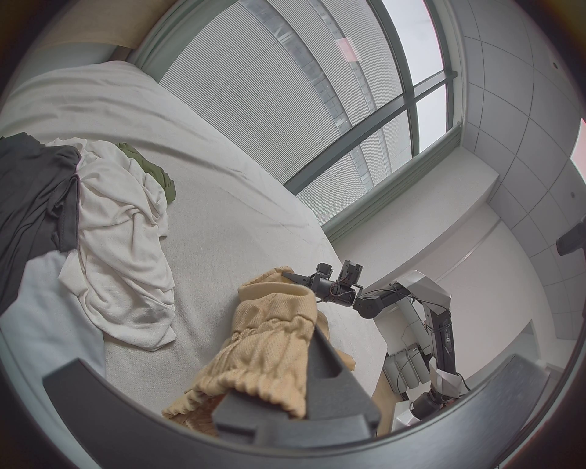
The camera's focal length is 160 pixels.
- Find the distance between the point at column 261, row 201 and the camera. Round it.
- 67 centimeters, roughly.
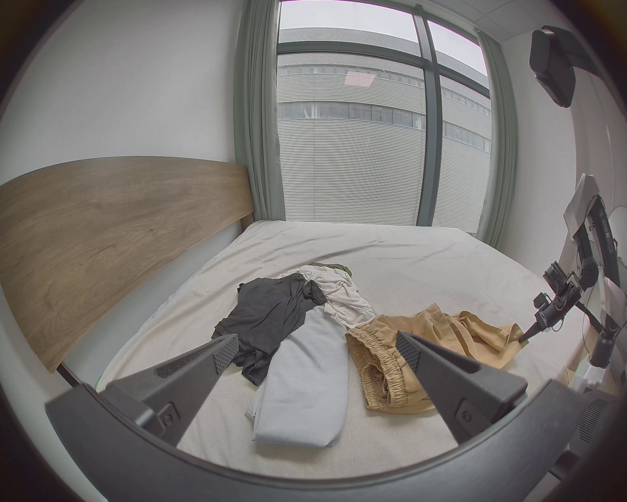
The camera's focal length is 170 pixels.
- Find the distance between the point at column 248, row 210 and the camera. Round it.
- 128 centimeters, roughly.
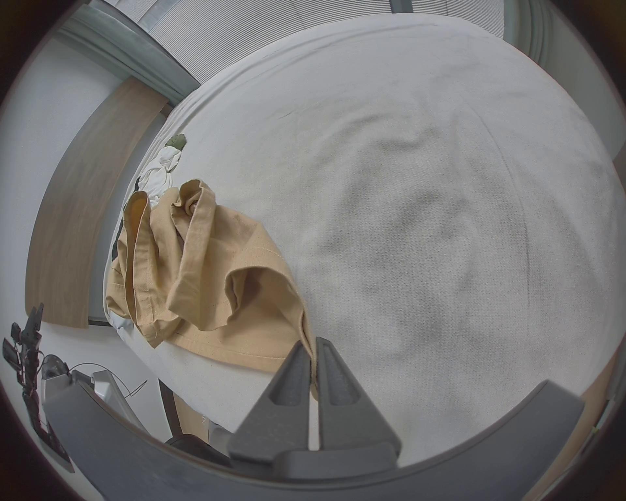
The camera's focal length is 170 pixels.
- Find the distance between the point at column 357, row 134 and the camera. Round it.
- 16 centimeters, roughly.
